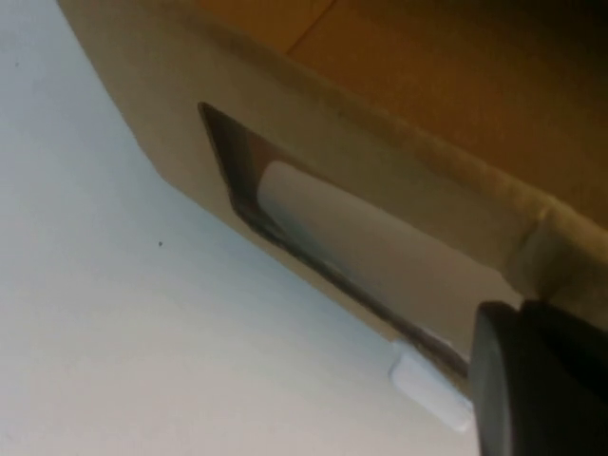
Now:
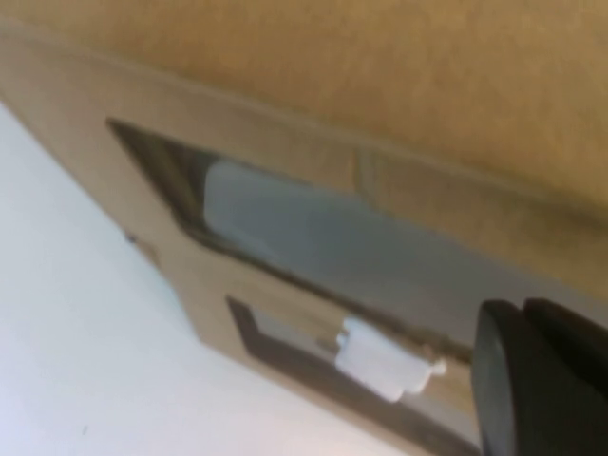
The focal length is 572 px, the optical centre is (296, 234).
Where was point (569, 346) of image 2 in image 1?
on the gripper
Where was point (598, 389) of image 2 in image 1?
on the gripper
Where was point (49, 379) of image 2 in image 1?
[124, 198]
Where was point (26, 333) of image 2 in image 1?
[99, 152]
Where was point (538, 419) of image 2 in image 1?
on the gripper
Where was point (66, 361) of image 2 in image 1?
[141, 185]
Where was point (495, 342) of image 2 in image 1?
on the gripper
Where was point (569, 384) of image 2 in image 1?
on the gripper
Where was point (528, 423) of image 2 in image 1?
on the gripper
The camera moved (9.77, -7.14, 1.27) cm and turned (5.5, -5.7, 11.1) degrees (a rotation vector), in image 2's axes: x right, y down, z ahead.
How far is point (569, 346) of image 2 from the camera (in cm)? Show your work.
Match in image 1: it moves with the camera, so can't triangulate
Depth by eye ≈ 9.4 cm
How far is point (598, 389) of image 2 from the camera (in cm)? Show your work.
Match in image 1: it moves with the camera, so can't triangulate
Depth by eye ≈ 8.4 cm
